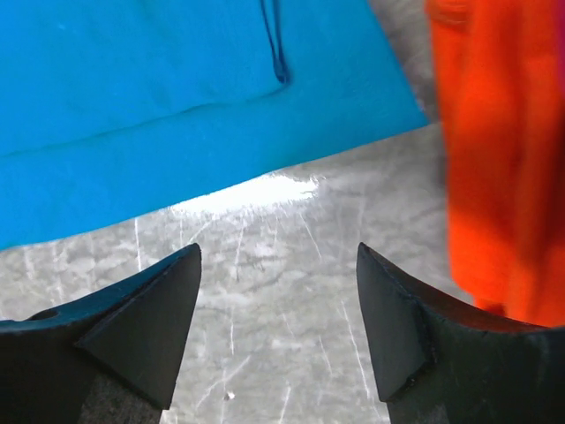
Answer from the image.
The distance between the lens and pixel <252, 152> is 19.1cm.
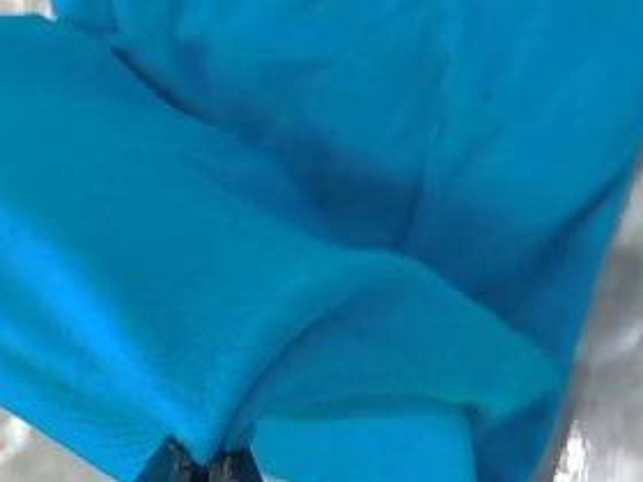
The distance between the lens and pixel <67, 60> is 28.1cm.
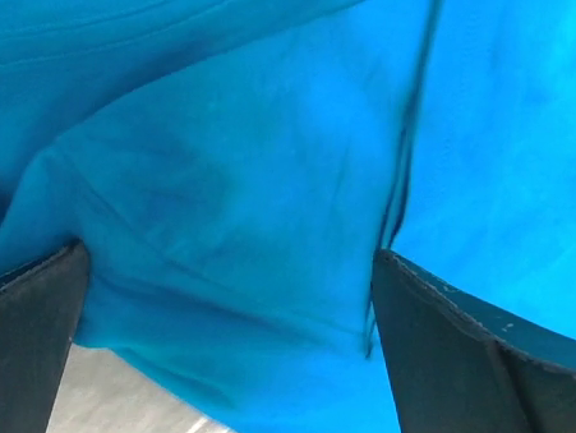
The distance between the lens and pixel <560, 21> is 18.1cm.
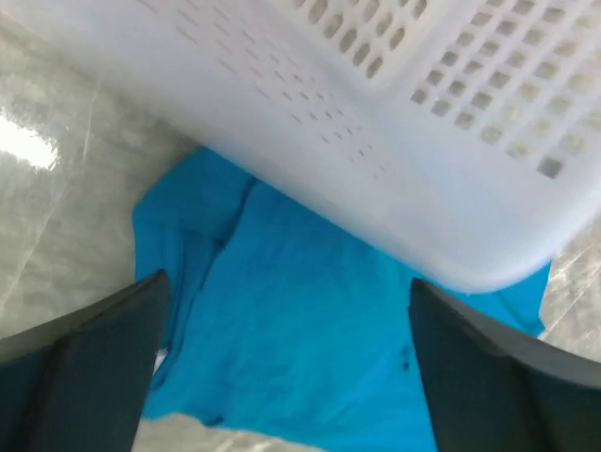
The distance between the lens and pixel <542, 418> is 6.4cm.
